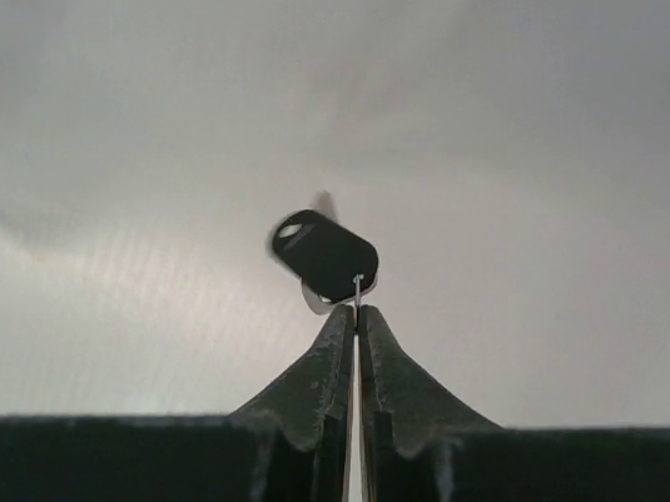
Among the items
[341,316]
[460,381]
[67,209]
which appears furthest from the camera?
[460,381]

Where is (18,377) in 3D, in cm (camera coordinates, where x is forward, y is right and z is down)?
(25.1, -14.4, 5.8)

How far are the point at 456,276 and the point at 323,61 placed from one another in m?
0.10

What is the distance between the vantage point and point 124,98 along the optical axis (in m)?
0.21

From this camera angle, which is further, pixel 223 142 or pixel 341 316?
pixel 223 142

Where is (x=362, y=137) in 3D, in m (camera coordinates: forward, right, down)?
(0.209, 0.011, -0.044)

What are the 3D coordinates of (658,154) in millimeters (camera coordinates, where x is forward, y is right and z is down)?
(208, 129, -39)

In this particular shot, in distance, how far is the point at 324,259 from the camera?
22.7 cm

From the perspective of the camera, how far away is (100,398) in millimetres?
254

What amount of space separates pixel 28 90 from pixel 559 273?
0.22m

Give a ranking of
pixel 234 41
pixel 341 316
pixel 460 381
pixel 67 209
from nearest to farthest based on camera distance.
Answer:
1. pixel 341 316
2. pixel 234 41
3. pixel 67 209
4. pixel 460 381

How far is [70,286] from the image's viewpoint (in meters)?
0.23

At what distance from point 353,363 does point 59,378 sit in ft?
0.65

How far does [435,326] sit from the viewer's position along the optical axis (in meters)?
0.24

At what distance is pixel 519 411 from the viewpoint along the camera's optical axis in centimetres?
25.1

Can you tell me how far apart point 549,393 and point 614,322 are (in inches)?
1.76

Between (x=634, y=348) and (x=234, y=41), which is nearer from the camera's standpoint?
(x=234, y=41)

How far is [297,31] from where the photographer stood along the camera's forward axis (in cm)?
19.7

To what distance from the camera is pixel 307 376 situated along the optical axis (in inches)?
3.66

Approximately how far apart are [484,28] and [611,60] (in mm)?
50

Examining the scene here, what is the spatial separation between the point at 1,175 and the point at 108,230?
4.5 cm

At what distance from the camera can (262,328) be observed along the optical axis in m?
0.24

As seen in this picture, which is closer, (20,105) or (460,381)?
(20,105)
